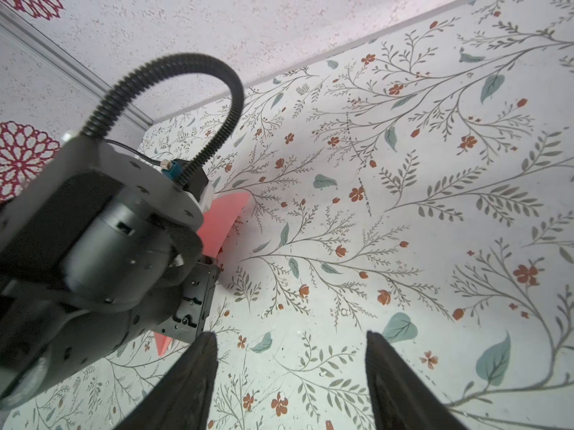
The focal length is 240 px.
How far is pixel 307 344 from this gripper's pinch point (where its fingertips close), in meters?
0.15

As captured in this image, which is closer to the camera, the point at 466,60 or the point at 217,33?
the point at 466,60

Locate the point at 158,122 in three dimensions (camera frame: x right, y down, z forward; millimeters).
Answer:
(-367, -249, 691)

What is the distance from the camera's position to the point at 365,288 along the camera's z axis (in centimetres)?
21.7

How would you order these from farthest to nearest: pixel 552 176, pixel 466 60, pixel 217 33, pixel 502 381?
pixel 217 33
pixel 466 60
pixel 552 176
pixel 502 381

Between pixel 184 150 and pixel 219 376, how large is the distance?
1.316ft

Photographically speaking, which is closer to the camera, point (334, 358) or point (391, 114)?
point (334, 358)

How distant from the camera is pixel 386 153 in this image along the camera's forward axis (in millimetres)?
256

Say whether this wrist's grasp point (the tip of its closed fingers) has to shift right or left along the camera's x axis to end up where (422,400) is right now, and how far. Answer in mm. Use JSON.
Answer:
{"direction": "right", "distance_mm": 34}

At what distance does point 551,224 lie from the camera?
0.17 meters

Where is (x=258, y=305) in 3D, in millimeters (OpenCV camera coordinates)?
(-32, 93, 270)

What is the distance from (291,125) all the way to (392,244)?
0.725 feet

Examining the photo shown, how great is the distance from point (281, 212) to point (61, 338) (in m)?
0.22

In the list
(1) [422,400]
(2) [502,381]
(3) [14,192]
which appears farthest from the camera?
(3) [14,192]

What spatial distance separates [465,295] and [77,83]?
85.5cm

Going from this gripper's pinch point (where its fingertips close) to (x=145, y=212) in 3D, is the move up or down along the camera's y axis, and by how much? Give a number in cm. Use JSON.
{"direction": "up", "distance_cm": 4.9}

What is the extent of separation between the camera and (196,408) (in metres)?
0.08

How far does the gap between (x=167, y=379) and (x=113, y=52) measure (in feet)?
2.25

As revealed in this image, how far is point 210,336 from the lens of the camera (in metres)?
0.09

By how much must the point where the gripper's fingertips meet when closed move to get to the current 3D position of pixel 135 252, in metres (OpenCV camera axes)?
(-0.072, -0.032, 0.019)

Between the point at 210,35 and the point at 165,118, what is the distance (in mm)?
309

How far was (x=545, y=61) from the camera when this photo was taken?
207 mm

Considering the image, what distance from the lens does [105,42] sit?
0.51 meters

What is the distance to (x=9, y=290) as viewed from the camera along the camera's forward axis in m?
0.10

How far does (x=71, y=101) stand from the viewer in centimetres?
59.4

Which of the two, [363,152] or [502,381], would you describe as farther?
[363,152]

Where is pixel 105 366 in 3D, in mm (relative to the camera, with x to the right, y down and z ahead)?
(-271, 211, 371)
